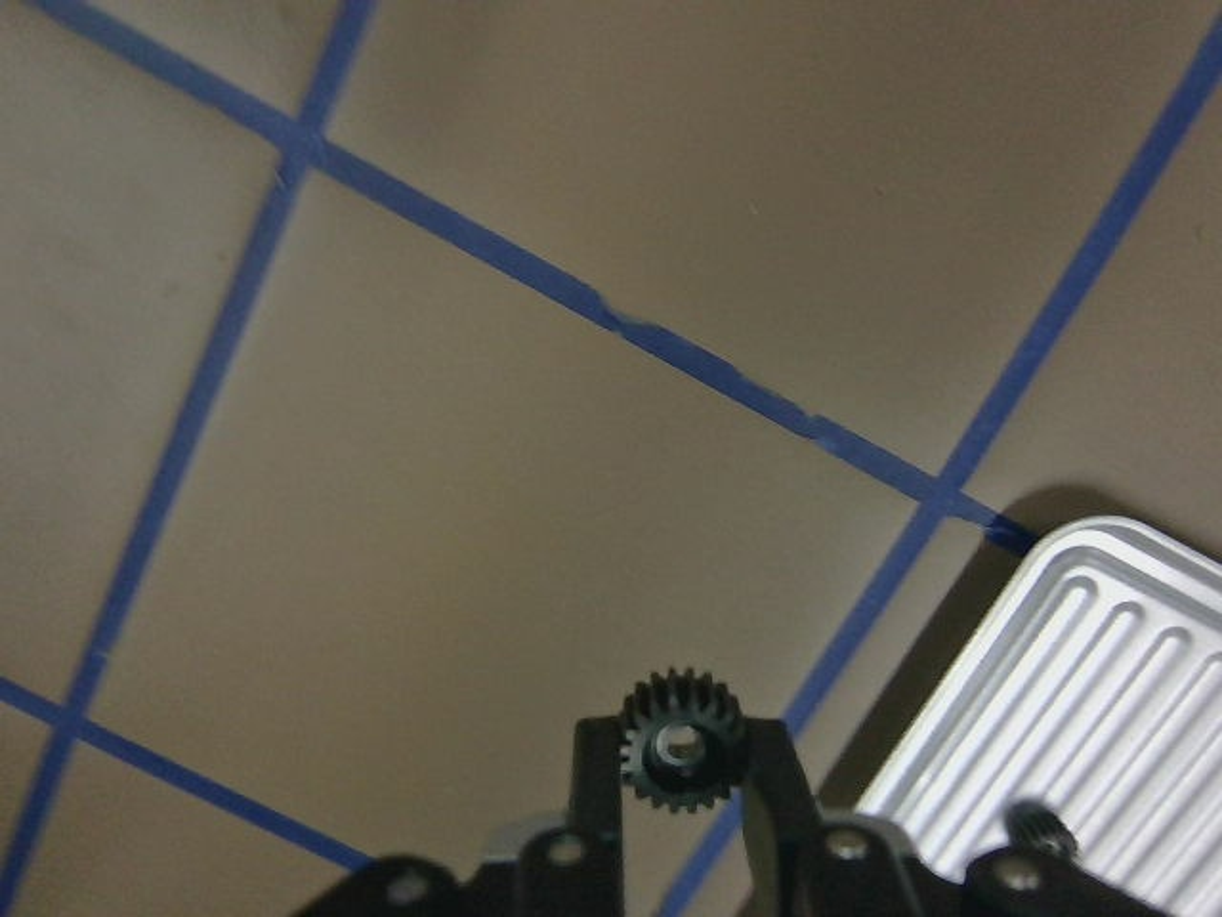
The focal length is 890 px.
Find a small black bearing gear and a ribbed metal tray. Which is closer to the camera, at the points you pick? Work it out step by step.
Small black bearing gear: pixel (680, 721), depth ≈ 14.5 cm
Ribbed metal tray: pixel (1079, 702), depth ≈ 31.9 cm
Comparison: 14.5 < 31.9
Answer: small black bearing gear
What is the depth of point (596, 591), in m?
0.320
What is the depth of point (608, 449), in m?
0.306
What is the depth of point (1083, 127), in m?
0.273
